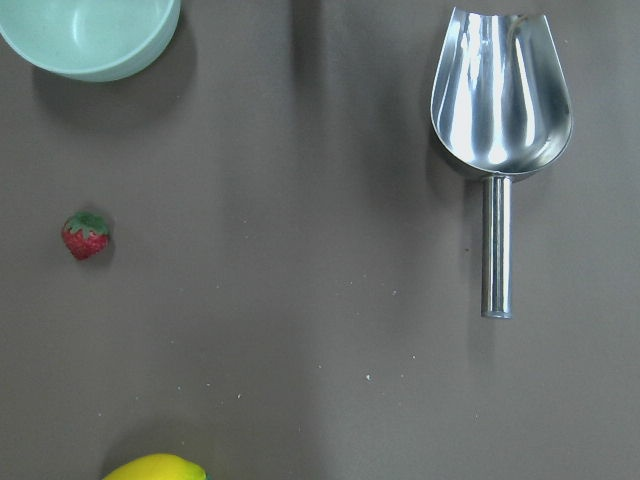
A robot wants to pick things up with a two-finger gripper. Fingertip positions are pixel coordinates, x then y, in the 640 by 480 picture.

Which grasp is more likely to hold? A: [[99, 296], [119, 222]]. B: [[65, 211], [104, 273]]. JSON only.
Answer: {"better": "B", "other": "slips"}

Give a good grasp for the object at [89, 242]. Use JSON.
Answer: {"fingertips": [[83, 275], [101, 201]]}

